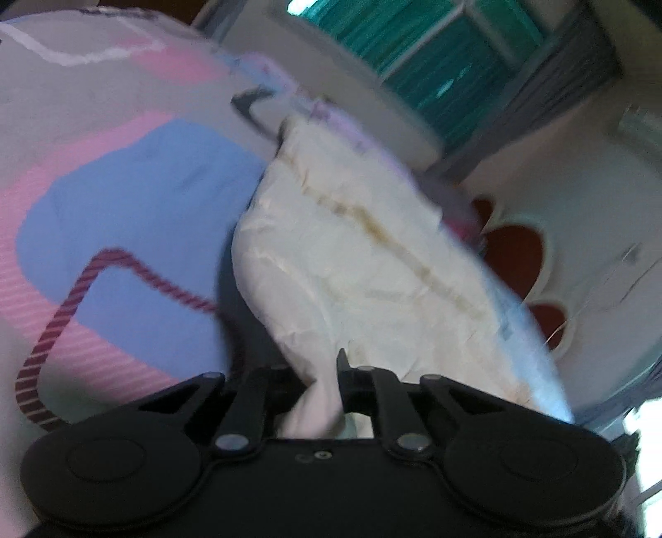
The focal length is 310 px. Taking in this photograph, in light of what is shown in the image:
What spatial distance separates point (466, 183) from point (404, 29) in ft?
3.846

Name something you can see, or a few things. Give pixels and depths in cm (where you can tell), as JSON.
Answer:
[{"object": "cream-white garment", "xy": [356, 265], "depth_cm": 28.2}, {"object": "bedsheet", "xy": [137, 232], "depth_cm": 15.9}, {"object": "green-curtained window", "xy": [435, 62]}]

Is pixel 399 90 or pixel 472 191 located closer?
pixel 399 90

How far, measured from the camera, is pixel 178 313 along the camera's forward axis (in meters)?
0.153

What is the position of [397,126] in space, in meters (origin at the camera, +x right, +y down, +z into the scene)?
(0.471, -1.007, 1.809)

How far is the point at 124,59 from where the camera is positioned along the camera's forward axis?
0.768 feet

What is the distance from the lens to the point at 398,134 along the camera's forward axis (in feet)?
6.048

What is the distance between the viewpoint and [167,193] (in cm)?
19.3

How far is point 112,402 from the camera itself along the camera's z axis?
103 mm

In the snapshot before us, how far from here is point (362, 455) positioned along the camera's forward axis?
2.25 inches

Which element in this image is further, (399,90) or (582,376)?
(399,90)

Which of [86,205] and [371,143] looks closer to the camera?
[86,205]

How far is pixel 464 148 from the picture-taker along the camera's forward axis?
5.943 ft

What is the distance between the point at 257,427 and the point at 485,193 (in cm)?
239.1

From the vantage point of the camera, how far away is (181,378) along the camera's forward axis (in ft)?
0.436

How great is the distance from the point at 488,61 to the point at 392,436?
2.336 meters

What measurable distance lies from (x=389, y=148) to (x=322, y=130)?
5.344 ft

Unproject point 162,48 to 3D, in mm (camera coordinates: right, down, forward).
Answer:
(-247, -352, 320)
